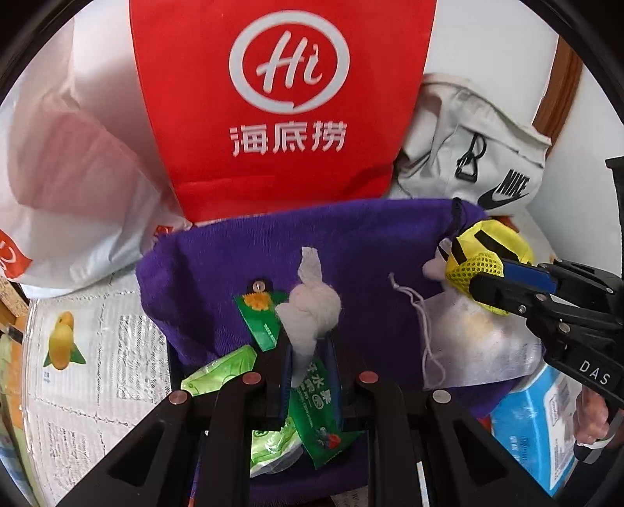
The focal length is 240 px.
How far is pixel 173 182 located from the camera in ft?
0.620

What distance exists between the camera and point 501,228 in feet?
0.499

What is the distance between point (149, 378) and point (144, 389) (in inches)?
0.44

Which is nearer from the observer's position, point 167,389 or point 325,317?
point 325,317

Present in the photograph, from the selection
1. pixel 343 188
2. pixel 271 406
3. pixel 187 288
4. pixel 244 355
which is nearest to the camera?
pixel 271 406

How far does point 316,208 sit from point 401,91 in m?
0.133

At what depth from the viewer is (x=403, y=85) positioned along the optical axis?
0.467 ft

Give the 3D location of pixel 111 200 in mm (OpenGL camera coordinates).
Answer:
(-164, 59, -143)

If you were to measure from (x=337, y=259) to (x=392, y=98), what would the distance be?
155 millimetres

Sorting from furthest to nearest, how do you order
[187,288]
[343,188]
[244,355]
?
[343,188]
[187,288]
[244,355]

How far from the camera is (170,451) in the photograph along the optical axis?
4.2 centimetres

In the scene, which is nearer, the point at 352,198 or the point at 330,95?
the point at 330,95

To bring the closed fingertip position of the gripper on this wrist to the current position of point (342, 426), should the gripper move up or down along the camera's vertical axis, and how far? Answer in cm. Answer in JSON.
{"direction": "down", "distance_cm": 1.7}

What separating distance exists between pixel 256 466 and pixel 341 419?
0.089 metres

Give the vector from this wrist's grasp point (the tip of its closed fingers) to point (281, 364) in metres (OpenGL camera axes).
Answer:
(-0.010, -0.002, 0.042)

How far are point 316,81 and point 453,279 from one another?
17.1 centimetres

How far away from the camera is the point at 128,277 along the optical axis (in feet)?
0.626

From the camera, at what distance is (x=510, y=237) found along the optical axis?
5.78 inches

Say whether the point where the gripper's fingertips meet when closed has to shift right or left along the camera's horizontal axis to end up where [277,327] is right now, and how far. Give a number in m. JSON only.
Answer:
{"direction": "left", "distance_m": 0.019}

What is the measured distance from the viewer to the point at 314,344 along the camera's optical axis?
10.3 cm

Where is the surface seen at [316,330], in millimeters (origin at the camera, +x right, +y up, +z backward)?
(4, -26, -105)

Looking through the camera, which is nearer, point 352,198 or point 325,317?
point 325,317

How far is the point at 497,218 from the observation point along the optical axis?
29.8 cm

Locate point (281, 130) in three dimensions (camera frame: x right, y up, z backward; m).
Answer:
(-0.021, 0.112, -0.167)

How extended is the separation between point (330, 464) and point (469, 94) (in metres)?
0.359

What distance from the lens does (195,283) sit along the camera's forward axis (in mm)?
180

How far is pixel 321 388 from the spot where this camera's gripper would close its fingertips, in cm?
4.7
